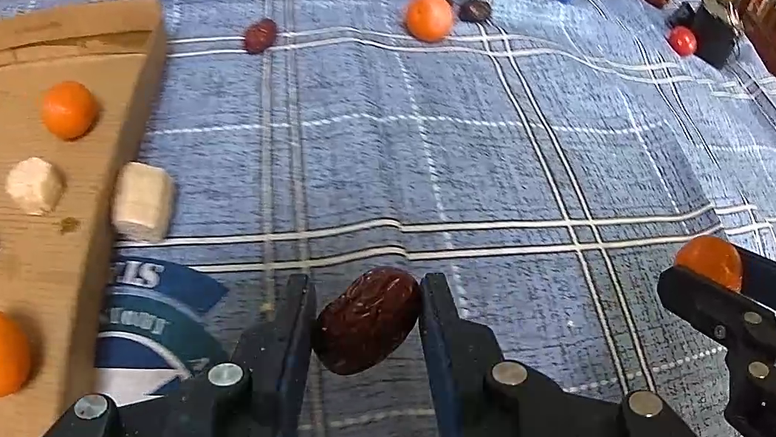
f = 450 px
The wrinkled dark-red oval jujube: how long? Answer in mm. Number only. 33
What is the direct line distance between the wrinkled dark-red oval jujube seen at (368, 321) and the shallow brown cardboard tray seen at (1, 43)? Answer in mm. Number only. 326
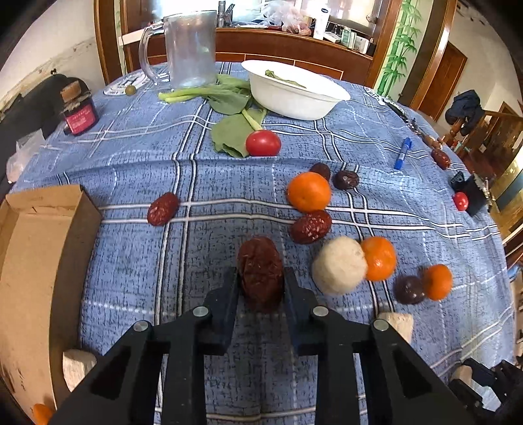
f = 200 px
The wrinkled dark red date: how long? Answer in mm. Number only. 46
What is the direct line distance between the wrinkled dark red date seen at (261, 273) and the tomato seen at (263, 143)? Answer in mm. Number only. 119
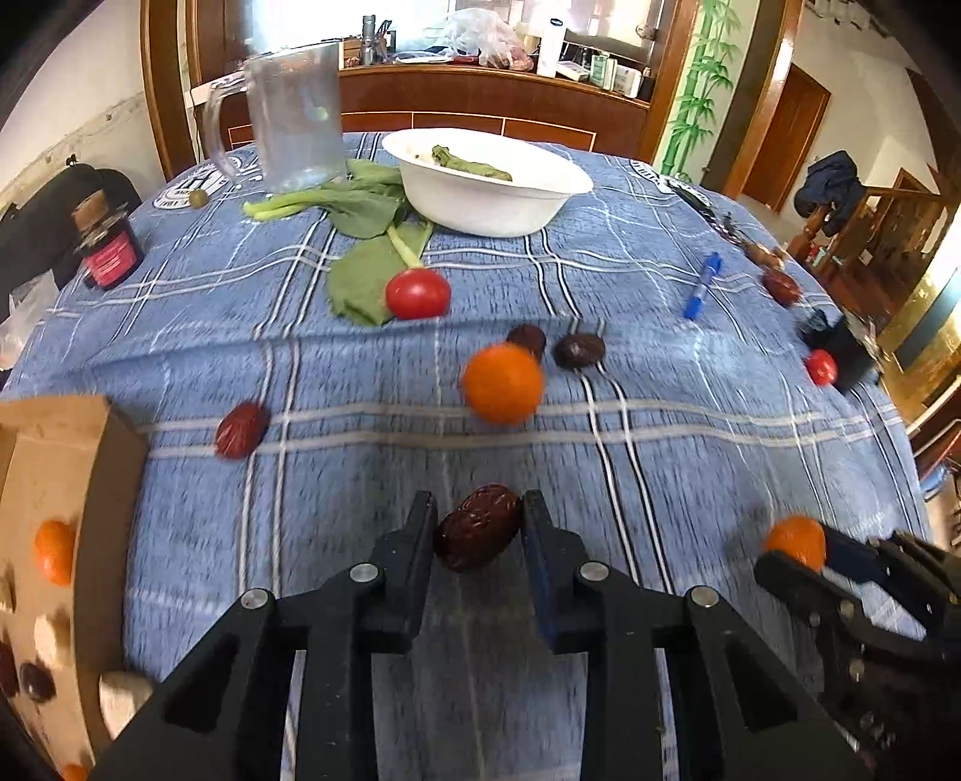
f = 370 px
What is the direct line distance between the dark red date seen at (478, 527) and the blue plaid tablecloth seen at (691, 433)? Answer in mm. Number only. 127
